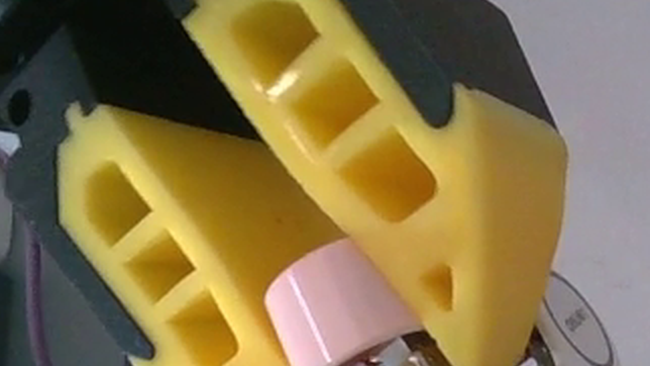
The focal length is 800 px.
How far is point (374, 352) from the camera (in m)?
0.11
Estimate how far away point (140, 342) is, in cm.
12.2
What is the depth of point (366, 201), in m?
0.10
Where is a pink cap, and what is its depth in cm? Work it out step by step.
Location: (332, 306)
Endpoints: (284, 348), (382, 277)
Size in pixels = sqrt((382 - 284)^2 + (348 - 277)^2) = 121 px
Real size ≈ 1.7 cm
Distance = focal length * real size / size in pixels = 800 * 1.7 / 121 = 11.2 cm
